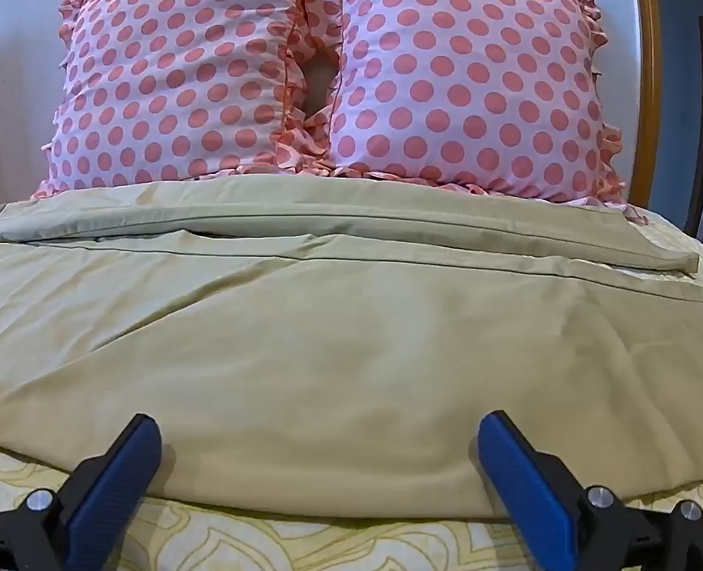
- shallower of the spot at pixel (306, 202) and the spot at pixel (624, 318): The spot at pixel (624, 318).
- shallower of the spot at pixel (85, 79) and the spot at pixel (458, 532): The spot at pixel (458, 532).
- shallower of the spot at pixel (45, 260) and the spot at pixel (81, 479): The spot at pixel (81, 479).
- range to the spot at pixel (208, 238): 0.260 m.
